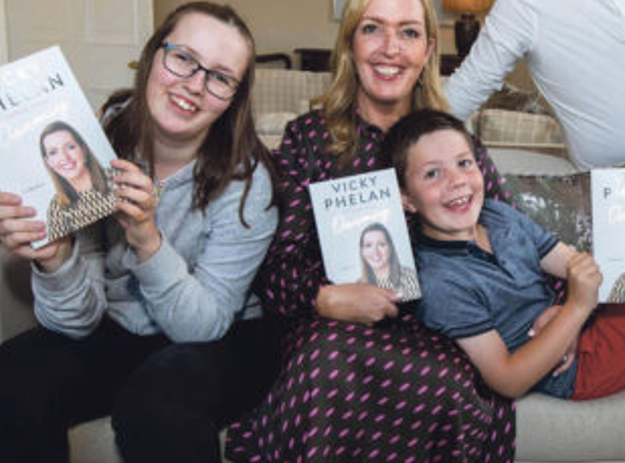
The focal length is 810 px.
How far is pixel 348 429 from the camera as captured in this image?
1281 mm

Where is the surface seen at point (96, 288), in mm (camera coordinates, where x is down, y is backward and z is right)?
(95, -1425, -357)

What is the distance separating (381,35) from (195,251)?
54 cm

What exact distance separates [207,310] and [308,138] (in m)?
0.41

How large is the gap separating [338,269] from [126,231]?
0.34 metres

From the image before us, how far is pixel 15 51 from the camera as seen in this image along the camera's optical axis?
5.50 m

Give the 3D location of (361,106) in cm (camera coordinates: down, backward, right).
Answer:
(-25, -164, 10)

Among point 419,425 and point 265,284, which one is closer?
point 419,425

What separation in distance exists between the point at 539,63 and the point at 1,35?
13.6ft

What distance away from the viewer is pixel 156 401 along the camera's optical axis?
1.31 meters

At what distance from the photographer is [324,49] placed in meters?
6.45

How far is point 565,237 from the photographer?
168 centimetres

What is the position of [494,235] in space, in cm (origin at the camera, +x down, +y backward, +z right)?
(1, -149, 34)

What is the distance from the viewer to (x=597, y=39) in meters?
2.03

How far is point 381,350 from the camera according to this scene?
4.23ft

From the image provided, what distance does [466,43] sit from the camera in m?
5.92

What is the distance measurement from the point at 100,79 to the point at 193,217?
14.2 ft

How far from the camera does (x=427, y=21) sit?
1.58 metres

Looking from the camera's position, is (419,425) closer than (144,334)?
Yes

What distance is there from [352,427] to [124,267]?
0.51 metres
